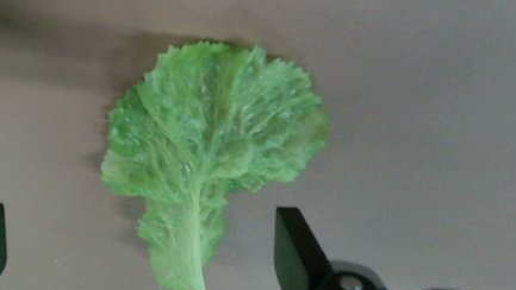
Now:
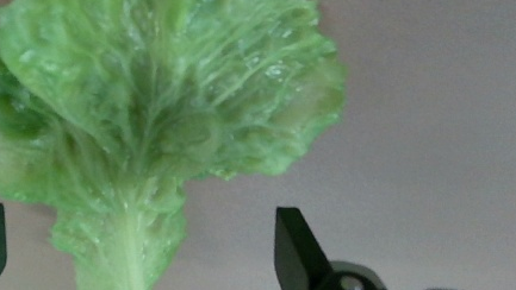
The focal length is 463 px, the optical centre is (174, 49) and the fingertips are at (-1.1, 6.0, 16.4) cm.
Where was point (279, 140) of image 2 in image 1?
[289, 158]
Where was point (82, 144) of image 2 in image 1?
[169, 157]
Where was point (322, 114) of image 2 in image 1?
[315, 142]
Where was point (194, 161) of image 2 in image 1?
[238, 167]
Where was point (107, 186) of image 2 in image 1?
[184, 184]
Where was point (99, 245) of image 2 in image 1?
[171, 230]
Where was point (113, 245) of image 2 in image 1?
[182, 229]
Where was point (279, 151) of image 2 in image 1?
[289, 165]
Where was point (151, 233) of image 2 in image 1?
[204, 226]
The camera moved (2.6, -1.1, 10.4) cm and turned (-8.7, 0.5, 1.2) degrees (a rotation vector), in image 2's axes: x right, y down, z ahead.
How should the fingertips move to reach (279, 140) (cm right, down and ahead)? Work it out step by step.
In image 1: (289, 158)
Lens distortion: small
With the camera's turn undone = (289, 158) rotated by (8.7, -0.5, -1.2) degrees = (284, 83)
Shift in y = 83 - 140 = -57 px
Pixels from centre = 83 - 49 = 34 px
Depth = (focal length * move down - pixels from centre * move ahead) / shift = (463 * (-1.1) - 34 * 10.4) / (-57) = (-509.3 - 353.6) / (-57) = -862.9 / (-57) = 15.1 cm
Right of the camera = (x - centre x) * depth / focal length = (279 - 174) * 15.1 / 463 = 3.4 cm
Down from the camera = (y - centre y) * depth / focal length = (140 - 49) * 15.1 / 463 = 3.0 cm
From the fingertips = (right, down, depth) - fingertips = (3.4, 3.0, 15.1) - (-1.1, 6.0, 16.4) = (4.5, -3.0, -1.3) cm
Would the fingertips close on that exact spot? no
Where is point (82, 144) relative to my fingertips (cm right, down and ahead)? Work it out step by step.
In image 1: (169, 157)
Lens distortion: small
With the camera's turn undone = (169, 157) rotated by (8.7, -0.5, -1.2) degrees = (167, 85)
Shift in x = 167 - 82 = 85 px
Pixels from centre = 167 - 174 = -7 px
Depth = (focal length * move right - pixels from centre * move ahead) / shift = (463 * 2.6 - (-7) * 10.4) / 85 = (1203.8 - (-72.8)) / 85 = 1276.6 / 85 = 15.0 cm
Right of the camera = (x - centre x) * depth / focal length = (82 - 174) * 15.0 / 463 = -3.0 cm
Down from the camera = (y - centre y) * depth / focal length = (144 - 49) * 15.0 / 463 = 3.1 cm
From the fingertips = (right, down, depth) - fingertips = (-3.0, 3.1, 15.0) - (-1.1, 6.0, 16.4) = (-1.9, -2.9, -1.4) cm
Would the fingertips close on that exact spot? no
